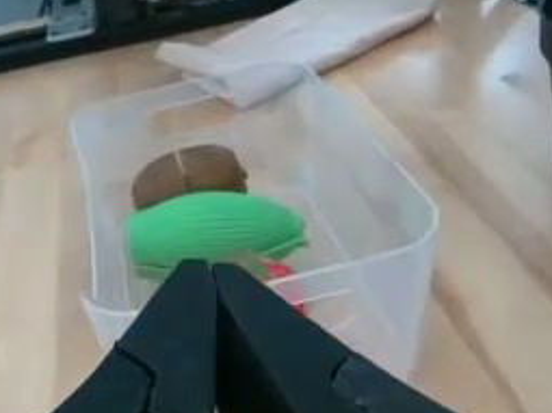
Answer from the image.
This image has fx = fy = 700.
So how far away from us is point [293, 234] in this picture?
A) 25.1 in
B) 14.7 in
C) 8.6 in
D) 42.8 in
B) 14.7 in
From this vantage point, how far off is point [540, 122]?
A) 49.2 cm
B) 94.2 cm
A) 49.2 cm
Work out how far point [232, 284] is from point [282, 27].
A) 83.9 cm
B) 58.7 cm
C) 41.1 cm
B) 58.7 cm
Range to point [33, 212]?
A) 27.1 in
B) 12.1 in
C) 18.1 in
C) 18.1 in
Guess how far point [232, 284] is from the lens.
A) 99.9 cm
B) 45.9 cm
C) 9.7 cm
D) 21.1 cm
C) 9.7 cm
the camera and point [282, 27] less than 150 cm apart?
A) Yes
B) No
A) Yes
